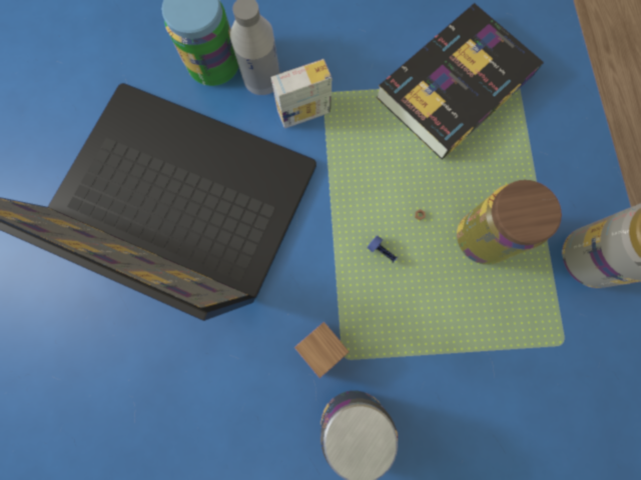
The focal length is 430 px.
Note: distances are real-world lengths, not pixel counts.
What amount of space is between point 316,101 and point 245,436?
0.45 m

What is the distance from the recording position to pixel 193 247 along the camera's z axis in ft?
1.91

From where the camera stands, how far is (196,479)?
0.53 m

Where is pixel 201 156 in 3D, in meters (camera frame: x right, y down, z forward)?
(-0.167, -0.118, 0.610)

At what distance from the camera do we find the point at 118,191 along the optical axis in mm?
600

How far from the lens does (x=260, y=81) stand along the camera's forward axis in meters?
0.61

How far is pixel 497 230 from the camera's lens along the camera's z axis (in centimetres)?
47.6

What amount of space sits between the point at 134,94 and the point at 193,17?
16.2 centimetres

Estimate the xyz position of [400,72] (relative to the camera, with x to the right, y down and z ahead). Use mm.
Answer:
(112, -237, 613)

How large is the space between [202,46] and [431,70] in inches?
12.29

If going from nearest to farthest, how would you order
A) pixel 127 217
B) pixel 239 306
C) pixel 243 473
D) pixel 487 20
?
pixel 239 306 < pixel 243 473 < pixel 127 217 < pixel 487 20

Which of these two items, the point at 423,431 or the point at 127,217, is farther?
the point at 127,217

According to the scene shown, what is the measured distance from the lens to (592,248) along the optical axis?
0.52m

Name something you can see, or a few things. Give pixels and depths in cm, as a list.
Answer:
- jar (201, 39): 54.7 cm
- laptop (170, 205): 59.5 cm
- book (458, 80): 61.0 cm

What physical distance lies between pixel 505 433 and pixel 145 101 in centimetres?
66.2

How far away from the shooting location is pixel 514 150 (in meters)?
0.62

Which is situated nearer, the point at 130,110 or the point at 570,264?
the point at 570,264

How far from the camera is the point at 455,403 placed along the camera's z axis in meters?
0.55
